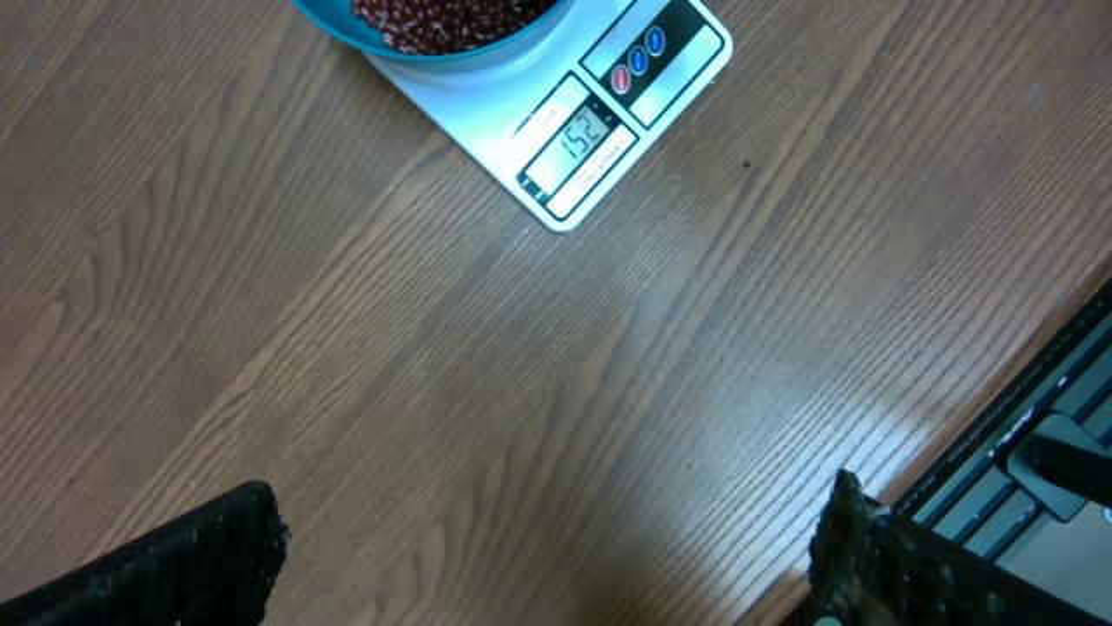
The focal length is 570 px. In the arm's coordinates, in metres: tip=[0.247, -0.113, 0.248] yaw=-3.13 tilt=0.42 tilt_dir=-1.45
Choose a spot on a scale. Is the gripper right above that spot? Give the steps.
Scale: at (558, 113)
Going straight down, the gripper lands at: (575, 354)
Offset right in the picture ~ -0.011 m
Offset up in the picture ~ 0.141 m
Picture right, in the arm's axes = (cos(yaw), sin(yaw)) = (cos(-3.13), sin(-3.13)) = (-1.000, -0.012)
Picture up, in the arm's axes = (-sin(yaw), cos(yaw)) = (0.012, -1.000)
Move = offset right * picture right + offset up * picture up = -0.011 * (-1.000, -0.012) + 0.141 * (0.012, -1.000) = (0.013, -0.141) m
New position = tip + move = (0.247, -0.113) + (0.013, -0.141) = (0.260, -0.254) m
Distance to move = sqrt(0.013**2 + (-0.141)**2) = 0.142 m
Lined up (within 0.02 m)? 0.142 >= 0.02, so no
